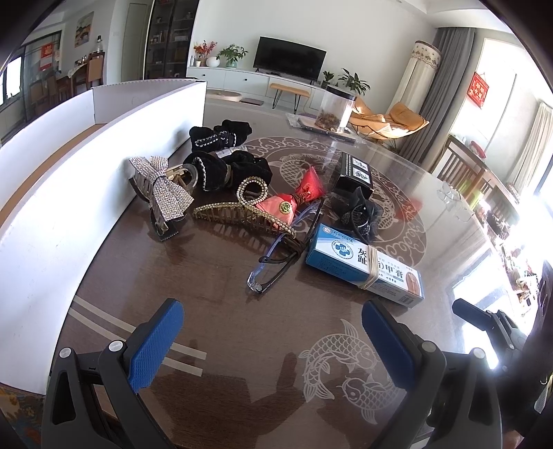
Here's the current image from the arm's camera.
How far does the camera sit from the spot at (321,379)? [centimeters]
13.9 cm
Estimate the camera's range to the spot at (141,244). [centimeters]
18.2 cm
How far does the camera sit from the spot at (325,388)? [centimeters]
13.4 cm
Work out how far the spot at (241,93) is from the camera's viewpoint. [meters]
2.372 m
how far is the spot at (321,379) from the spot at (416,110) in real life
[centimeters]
311.7 cm
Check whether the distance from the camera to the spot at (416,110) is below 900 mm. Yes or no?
no
